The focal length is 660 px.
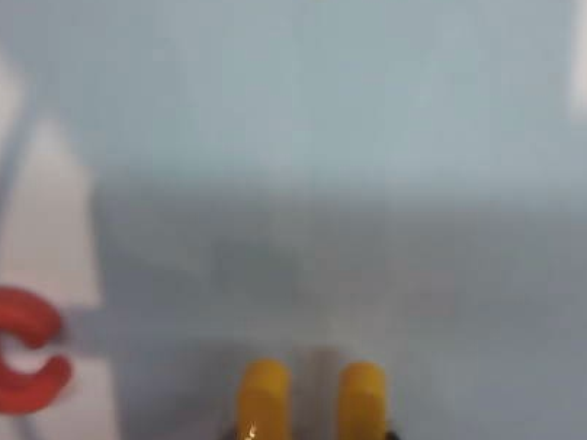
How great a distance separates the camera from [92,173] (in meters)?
0.112

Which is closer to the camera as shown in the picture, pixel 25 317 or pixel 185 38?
pixel 185 38

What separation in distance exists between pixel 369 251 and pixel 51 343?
0.200ft

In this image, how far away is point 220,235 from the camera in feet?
0.366

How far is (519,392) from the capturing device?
0.369ft

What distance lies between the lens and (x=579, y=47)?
89 millimetres

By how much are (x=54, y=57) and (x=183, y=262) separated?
0.038m

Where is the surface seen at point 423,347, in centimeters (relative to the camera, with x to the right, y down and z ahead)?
(2.2, 2.2, 11.2)

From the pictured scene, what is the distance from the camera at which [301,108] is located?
101 mm

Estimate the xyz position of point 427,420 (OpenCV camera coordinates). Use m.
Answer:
(0.024, 0.036, 0.118)

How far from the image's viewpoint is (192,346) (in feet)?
0.397

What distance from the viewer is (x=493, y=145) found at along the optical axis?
9.7 cm

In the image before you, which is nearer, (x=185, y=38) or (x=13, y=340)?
(x=185, y=38)

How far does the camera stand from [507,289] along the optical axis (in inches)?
4.15

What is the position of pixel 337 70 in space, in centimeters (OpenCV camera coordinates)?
(0.7, -2.2, 9.7)

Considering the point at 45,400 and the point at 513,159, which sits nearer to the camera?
the point at 513,159

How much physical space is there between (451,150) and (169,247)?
5.0 cm

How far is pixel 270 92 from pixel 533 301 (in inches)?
2.13

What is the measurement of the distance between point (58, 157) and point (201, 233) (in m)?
0.026

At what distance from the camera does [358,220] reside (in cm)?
10.6
